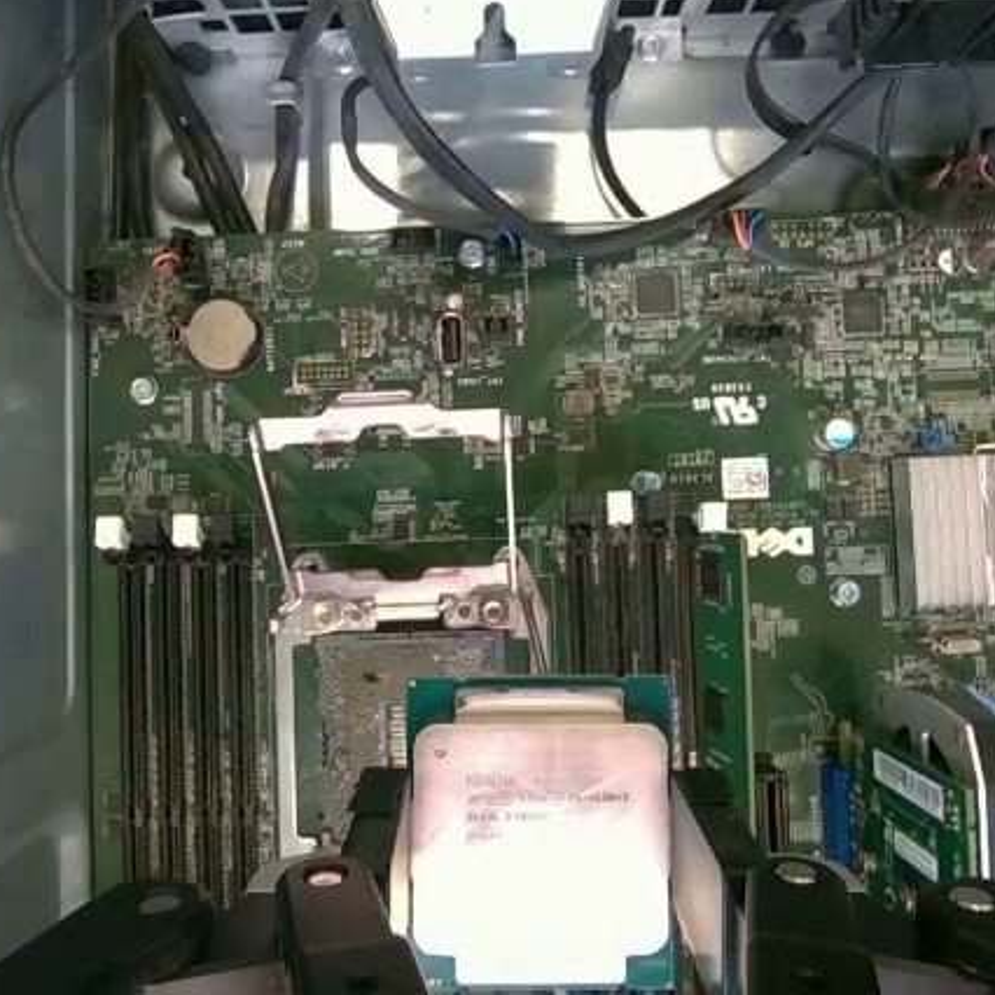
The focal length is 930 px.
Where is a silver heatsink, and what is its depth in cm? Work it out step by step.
Location: (986, 529)
Edges: (981, 453), (988, 607)
Size in the image = sqrt((988 - 981)^2 + (607 - 453)^2) = 154 px
Real size ≈ 4.1 cm
Depth = focal length * real size / size in the image = 930 * 4.1 / 154 = 24.8 cm
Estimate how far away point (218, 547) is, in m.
0.248
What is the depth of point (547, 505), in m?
0.258
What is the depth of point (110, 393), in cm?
26.2
